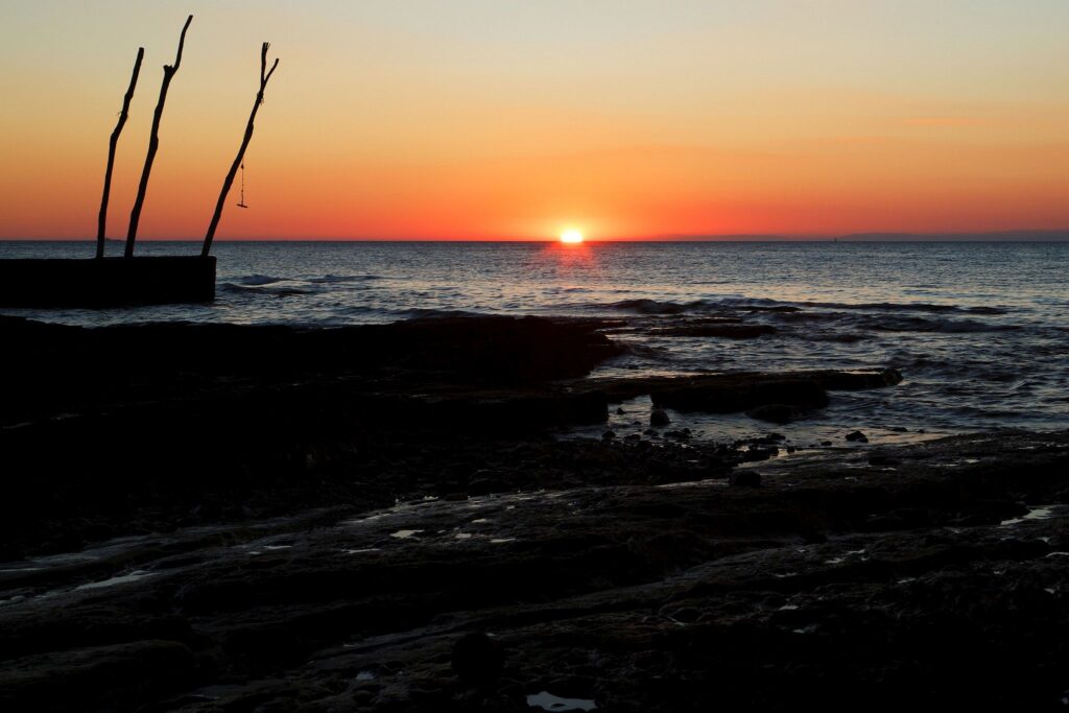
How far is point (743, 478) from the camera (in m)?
8.102
